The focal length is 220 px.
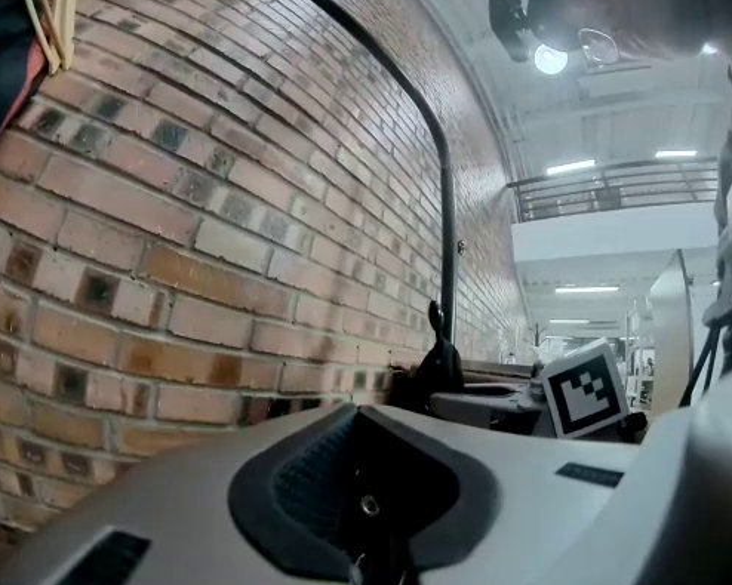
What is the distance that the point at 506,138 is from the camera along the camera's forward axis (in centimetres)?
408.5

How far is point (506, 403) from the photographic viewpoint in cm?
19.3

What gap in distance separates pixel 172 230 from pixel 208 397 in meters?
0.250

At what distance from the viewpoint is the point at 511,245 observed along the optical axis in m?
3.394

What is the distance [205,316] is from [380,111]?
30.74 inches

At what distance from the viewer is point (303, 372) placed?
15.72 inches

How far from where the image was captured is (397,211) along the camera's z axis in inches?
26.18

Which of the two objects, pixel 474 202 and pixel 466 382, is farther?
pixel 474 202

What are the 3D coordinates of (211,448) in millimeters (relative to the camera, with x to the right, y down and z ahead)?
(-55, 56, 60)

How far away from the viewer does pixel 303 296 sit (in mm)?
407

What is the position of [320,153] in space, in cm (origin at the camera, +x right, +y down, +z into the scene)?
(-9.8, -31.2, 44.7)

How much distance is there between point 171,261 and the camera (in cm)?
24.5

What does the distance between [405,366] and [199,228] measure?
2.048ft

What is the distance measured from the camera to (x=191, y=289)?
0.266 metres

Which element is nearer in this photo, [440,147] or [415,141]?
[440,147]

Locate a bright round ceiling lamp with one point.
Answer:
[549, 58]

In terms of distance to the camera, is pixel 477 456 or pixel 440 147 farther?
pixel 440 147

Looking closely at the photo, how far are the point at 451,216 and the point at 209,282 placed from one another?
39.9 cm
